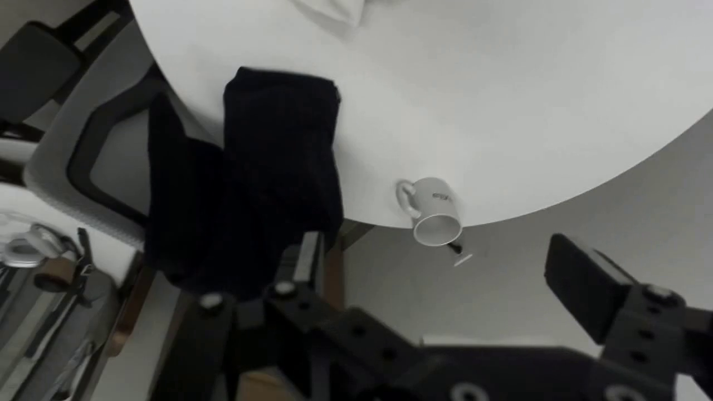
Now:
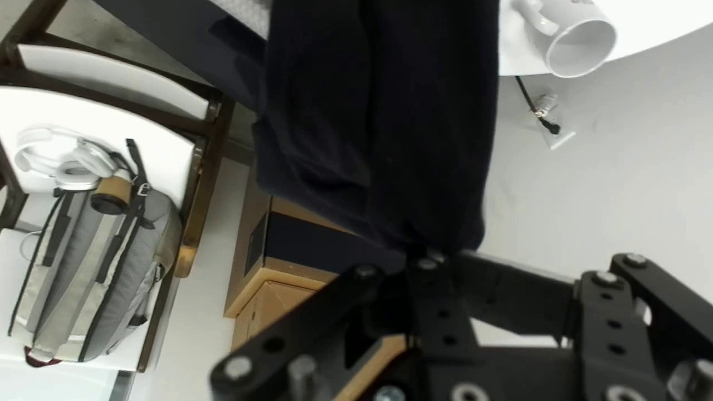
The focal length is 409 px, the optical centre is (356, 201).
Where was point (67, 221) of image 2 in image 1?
[6, 295]
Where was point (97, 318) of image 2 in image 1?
[19, 394]
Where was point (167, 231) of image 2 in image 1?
[103, 311]
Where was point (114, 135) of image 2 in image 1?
[66, 224]
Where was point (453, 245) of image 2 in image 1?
on the gripper
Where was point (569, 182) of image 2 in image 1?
[462, 296]
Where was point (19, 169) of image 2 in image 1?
out of view
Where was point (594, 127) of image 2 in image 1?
[483, 253]
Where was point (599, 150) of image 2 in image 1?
[485, 273]
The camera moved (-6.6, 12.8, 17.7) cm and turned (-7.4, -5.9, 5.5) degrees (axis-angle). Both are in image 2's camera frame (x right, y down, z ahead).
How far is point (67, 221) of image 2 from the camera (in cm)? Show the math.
Same point in image 1: (6, 295)
Lens distortion: small
Without the rotation = (6, 295) rotated by (7.4, 5.9, -5.5) degrees = (87, 264)
Shift in y = 264 - 221 = 43 px
Pixels from centre = 264 - 201 = 63 px
Depth = (focal length · move down - pixels from centre · move ahead) / shift = (409 · 12.8 - 63 · 17.7) / 43 = (5235.2 - 1115.1) / 43 = 4120.1 / 43 = 95.8 cm
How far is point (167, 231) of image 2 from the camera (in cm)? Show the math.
Same point in image 1: (103, 311)
Lens distortion: small
Without the rotation = (103, 311) rotated by (7.4, 5.9, -5.5) degrees = (172, 271)
Shift in y = 271 - 231 = 40 px
Pixels from centre = 271 - 201 = 70 px
Depth = (focal length · move down - pixels from centre · move ahead) / shift = (409 · 12.8 - 70 · 17.7) / 40 = (5235.2 - 1239) / 40 = 3996.2 / 40 = 99.9 cm
